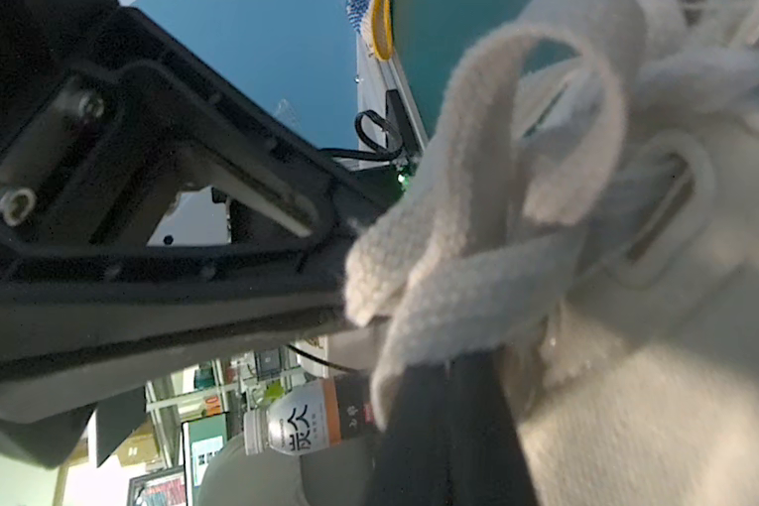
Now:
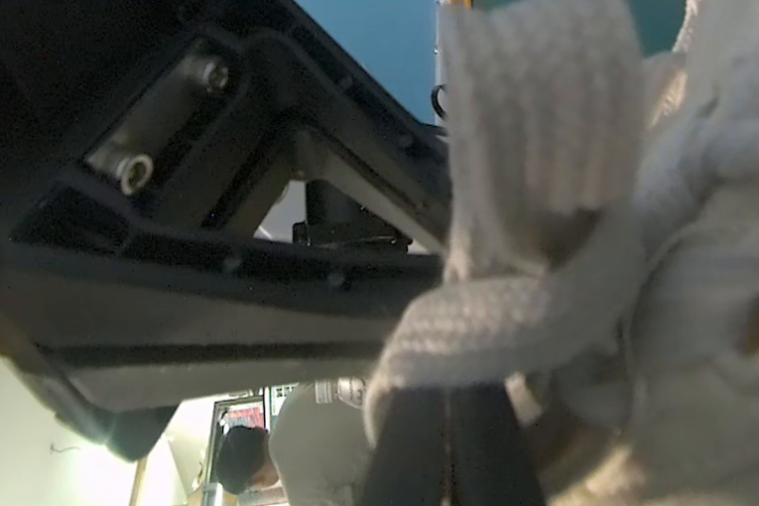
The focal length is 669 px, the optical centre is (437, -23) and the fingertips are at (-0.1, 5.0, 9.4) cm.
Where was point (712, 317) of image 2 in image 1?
[611, 236]
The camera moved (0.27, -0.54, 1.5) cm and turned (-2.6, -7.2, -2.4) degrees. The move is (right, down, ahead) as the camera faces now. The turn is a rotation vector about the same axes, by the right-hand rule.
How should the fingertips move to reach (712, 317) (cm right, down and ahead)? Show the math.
In image 1: (611, 236)
Lens distortion: small
Without the rotation = (611, 236) rotated by (2.6, 7.2, 2.4) degrees = (690, 220)
Shift in y = 220 - 317 = -97 px
Pixels from centre = 220 - (-23) = 243 px
Depth = (focal length * move down - pixels from centre * move ahead) / shift = (669 * (-0.54) - 243 * 1.5) / (-97) = (-361.26 - 364.5) / (-97) = -725.76 / (-97) = 7.5 cm
Right of the camera: about 3.1 cm
Down from the camera: about 3.6 cm
From the fingertips = (right, down, depth) - fingertips = (3.1, 3.6, 7.5) - (-0.1, 5.0, 9.4) = (3.2, -1.4, -1.9) cm
If I closed now, would that point be between the fingertips? no
